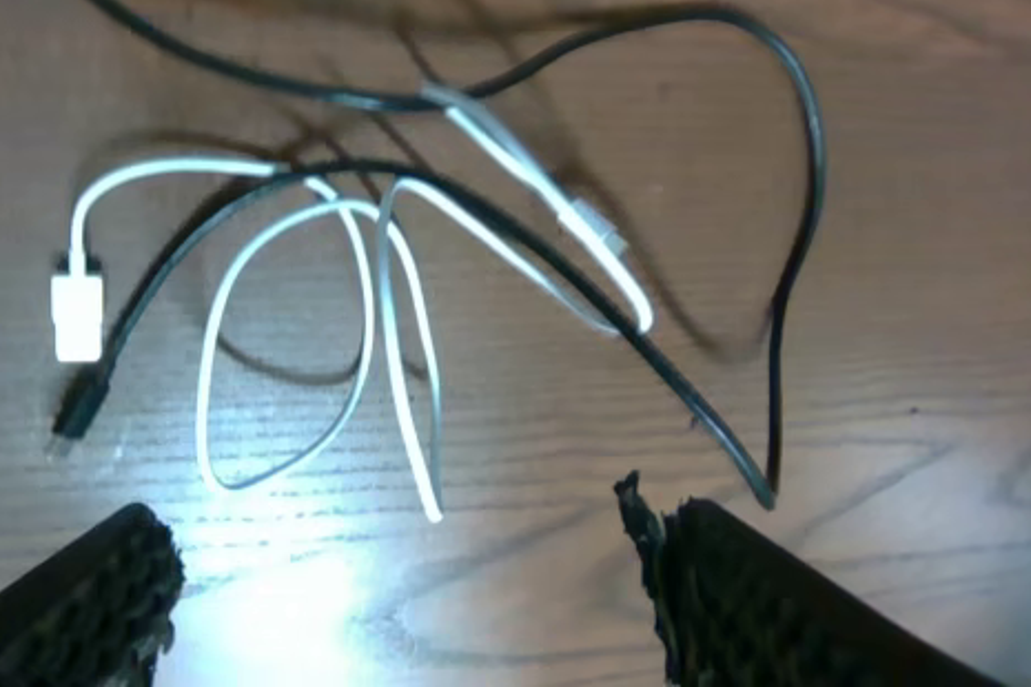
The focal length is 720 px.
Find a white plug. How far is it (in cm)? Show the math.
Position in the image: (76, 289)
Edge pixels: (77, 275), (77, 362)
Size in pixels = 362 - 275 = 87 px
True size ≈ 2.7 cm
Distance from the camera = focal length * true size / size in pixels = 720 * 2.7 / 87 = 22.3 cm
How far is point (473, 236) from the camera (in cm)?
24.6
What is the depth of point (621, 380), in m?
0.281
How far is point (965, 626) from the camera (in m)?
0.392
